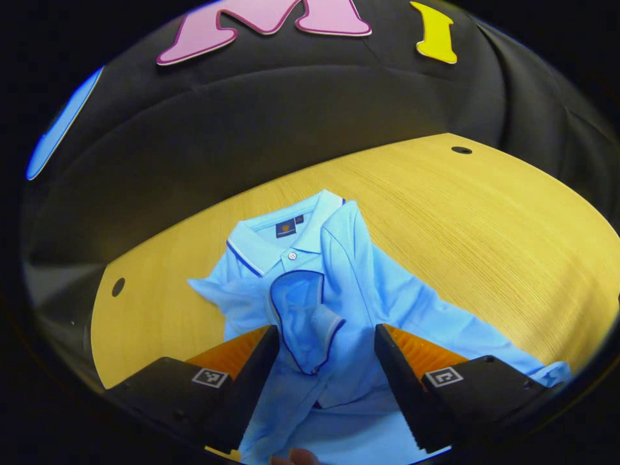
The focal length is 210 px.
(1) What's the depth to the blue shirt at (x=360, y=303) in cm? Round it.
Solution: 16 centimeters
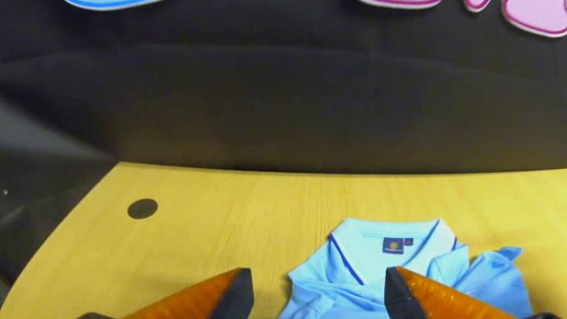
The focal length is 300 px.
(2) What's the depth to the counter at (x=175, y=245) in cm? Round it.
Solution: 38 centimeters
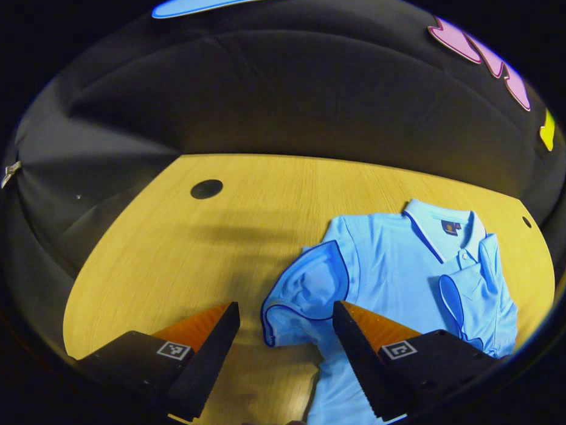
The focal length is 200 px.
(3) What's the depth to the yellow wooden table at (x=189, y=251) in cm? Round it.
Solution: 20 centimeters
